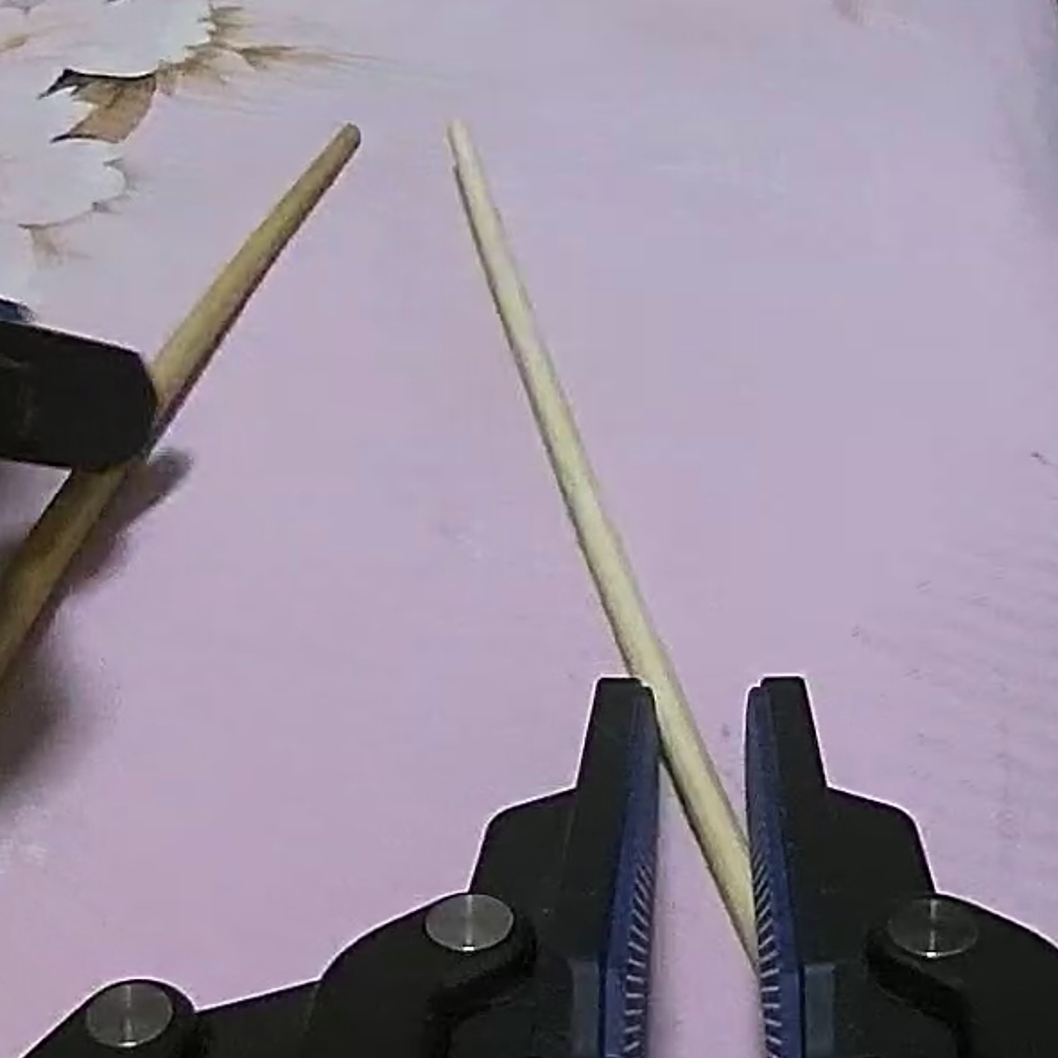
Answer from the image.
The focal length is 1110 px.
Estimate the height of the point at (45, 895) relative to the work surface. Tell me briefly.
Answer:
It's 0.0 cm up.
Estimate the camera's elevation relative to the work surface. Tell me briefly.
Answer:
The camera is at 12.7 cm.
